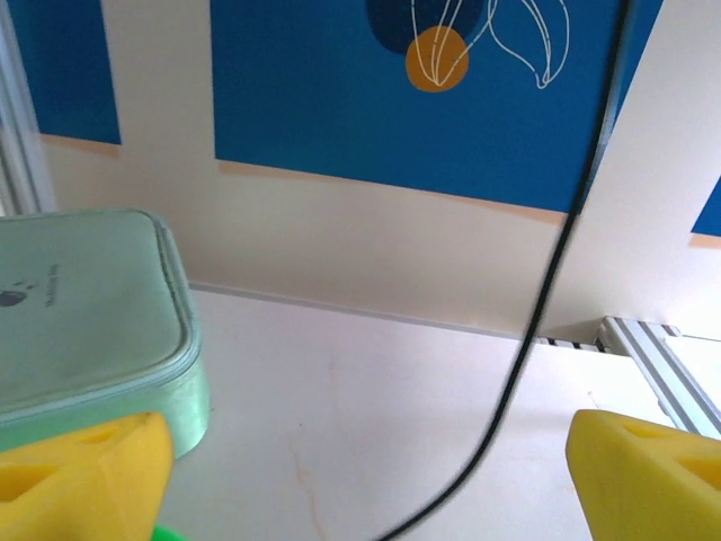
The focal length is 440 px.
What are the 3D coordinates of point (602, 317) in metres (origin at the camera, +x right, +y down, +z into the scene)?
(0.303, 0.060, 0.554)

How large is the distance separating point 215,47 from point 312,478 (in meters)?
0.41

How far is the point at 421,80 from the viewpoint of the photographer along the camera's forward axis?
0.44m

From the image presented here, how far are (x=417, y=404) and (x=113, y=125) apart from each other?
17.56 inches

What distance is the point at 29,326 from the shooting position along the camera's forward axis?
0.29m

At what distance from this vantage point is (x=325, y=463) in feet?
1.07

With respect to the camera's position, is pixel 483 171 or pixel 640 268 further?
pixel 640 268

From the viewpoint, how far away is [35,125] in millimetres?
503

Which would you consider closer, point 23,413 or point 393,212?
point 23,413

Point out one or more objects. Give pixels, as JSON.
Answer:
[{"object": "black cable", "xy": [543, 295]}]

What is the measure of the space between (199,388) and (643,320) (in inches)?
20.71

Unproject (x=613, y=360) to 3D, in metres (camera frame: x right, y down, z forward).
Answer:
(0.273, 0.098, 0.475)

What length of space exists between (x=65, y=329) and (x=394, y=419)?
0.829 ft

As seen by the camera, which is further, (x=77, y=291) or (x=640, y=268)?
(x=640, y=268)

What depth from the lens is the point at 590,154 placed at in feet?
1.51

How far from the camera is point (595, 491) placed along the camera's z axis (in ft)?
0.28

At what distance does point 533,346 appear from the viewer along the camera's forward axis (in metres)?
0.48

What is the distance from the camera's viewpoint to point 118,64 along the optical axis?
46.3 cm
